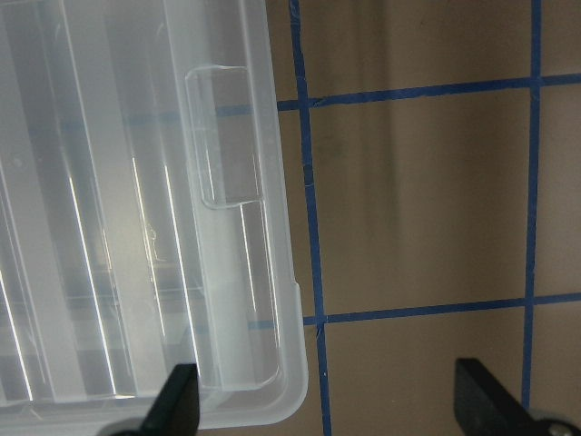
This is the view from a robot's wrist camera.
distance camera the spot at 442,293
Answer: about 47.8 cm
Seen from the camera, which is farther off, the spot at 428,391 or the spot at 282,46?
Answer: the spot at 428,391
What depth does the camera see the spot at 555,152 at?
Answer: about 44.5 cm
